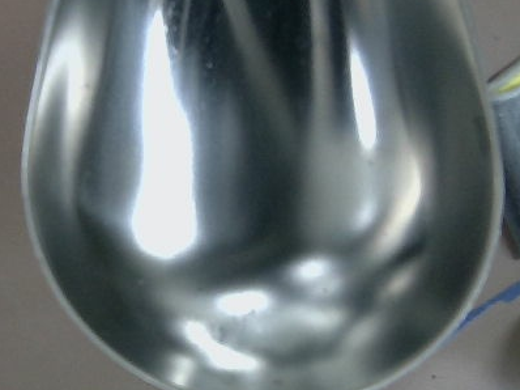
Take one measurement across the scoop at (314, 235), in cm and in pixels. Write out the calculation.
Actual span: about 10.9 cm
Edges: (33, 235), (494, 235)
Span in the image = 494 - 33 = 461 px
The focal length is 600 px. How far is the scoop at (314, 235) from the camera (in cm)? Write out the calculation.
Distance = focal length * actual span / span in the image = 600 * 10.9 / 461 = 14.2 cm
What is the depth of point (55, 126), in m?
0.145
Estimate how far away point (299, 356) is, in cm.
13.4
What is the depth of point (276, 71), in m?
0.150
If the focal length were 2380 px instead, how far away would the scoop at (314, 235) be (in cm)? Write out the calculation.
Distance = focal length * actual span / span in the image = 2380 * 10.9 / 461 = 56.3 cm
